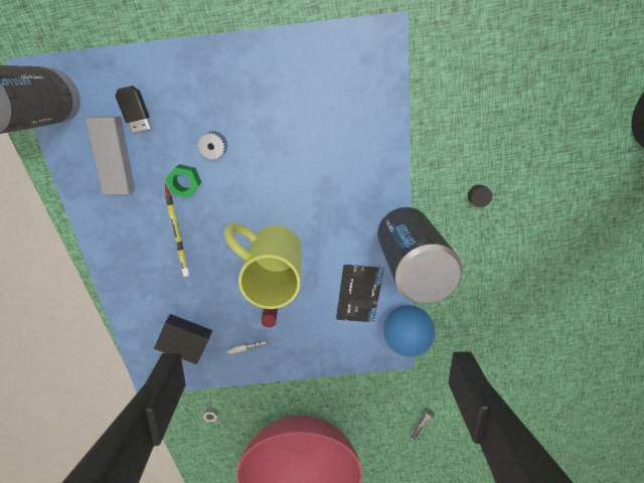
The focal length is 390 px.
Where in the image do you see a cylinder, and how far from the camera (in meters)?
(269, 317), 0.484 meters

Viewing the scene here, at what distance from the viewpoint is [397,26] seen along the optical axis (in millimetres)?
396

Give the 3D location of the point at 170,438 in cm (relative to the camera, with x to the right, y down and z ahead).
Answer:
(-24.3, 31.6, 61.9)

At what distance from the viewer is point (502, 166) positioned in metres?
0.457

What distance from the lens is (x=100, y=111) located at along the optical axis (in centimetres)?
42.2

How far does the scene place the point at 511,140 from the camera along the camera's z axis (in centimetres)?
44.5

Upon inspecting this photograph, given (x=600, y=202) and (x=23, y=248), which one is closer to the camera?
(x=600, y=202)

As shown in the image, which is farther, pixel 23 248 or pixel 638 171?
pixel 23 248

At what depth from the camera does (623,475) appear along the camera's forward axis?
2.228 ft

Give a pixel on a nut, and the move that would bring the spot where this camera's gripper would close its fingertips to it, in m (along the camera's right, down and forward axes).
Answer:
(177, 186), offset (-0.166, -0.111, 0.302)

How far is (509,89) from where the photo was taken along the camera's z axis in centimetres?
42.3

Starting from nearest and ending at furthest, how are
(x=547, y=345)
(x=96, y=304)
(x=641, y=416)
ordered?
(x=96, y=304) < (x=547, y=345) < (x=641, y=416)

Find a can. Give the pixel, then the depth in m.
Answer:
(419, 257), 0.364 m

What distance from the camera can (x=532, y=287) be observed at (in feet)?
1.716

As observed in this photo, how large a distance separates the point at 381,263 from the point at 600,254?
28.7cm

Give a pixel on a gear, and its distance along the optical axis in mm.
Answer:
[207,145], 421 mm

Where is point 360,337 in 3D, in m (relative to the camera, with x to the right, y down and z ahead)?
(0.055, 0.137, 0.549)

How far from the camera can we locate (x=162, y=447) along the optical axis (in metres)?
1.704

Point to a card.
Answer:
(359, 293)

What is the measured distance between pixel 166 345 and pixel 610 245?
60.0 centimetres

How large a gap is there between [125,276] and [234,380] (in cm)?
21.8

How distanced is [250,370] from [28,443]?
1.752m

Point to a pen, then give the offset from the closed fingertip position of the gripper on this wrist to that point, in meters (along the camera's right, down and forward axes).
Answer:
(176,231), offset (-0.176, -0.059, 0.327)
